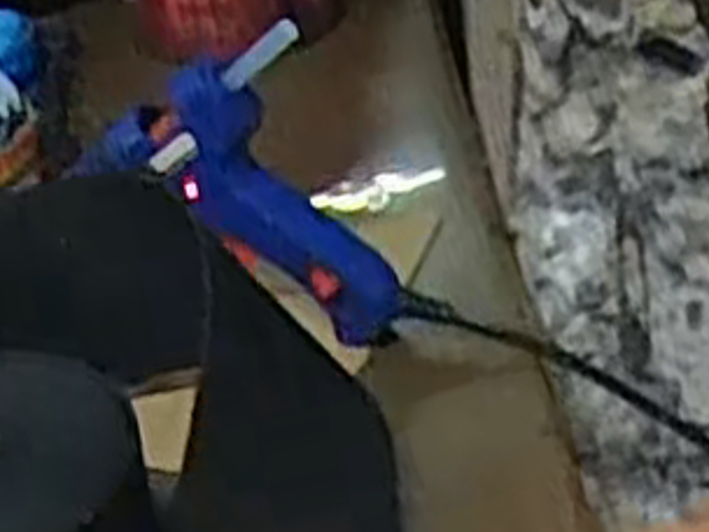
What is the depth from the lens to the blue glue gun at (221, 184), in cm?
54.2
